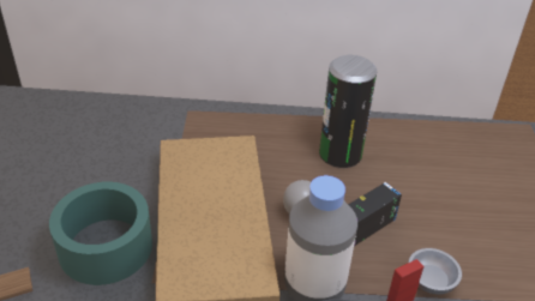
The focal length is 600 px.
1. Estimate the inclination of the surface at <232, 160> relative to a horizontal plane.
Approximately 0 degrees.
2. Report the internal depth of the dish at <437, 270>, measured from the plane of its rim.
Approximately 1.4 centimetres.
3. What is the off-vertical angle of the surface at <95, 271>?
Approximately 0 degrees.
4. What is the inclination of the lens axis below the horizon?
Approximately 41 degrees.
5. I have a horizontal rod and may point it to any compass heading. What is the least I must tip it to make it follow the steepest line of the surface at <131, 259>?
Approximately 90 degrees.
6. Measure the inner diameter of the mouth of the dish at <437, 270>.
Approximately 4.5 centimetres.
